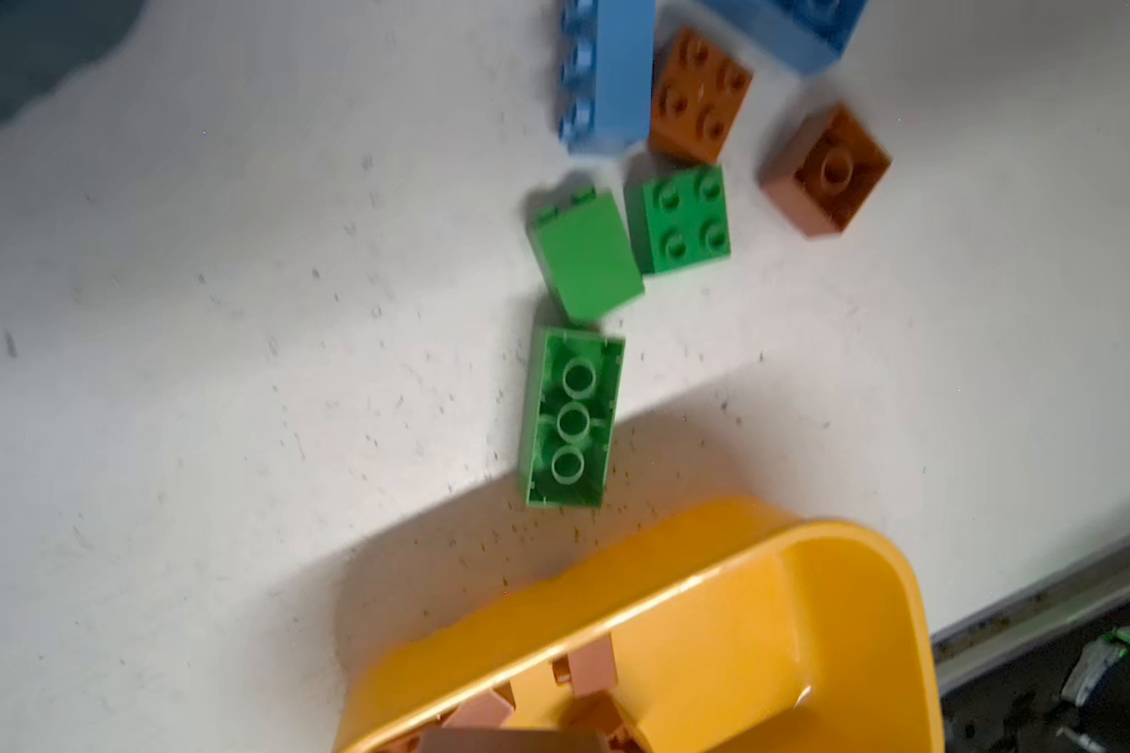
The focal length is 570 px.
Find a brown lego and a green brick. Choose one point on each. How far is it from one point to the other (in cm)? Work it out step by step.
Brown lego: at (822, 176), depth ≈ 21.4 cm
Green brick: at (574, 380), depth ≈ 22.3 cm
Gap across the image ≈ 11.6 cm
Depth gap = 22.3 - 21.4 = 0.9 cm
Distance = √(gap across the image² + depth gap²) = √(11.6² + 0.9²) = 11.6 cm
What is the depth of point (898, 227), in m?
0.249
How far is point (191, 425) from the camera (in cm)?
21.6
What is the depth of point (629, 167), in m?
0.221
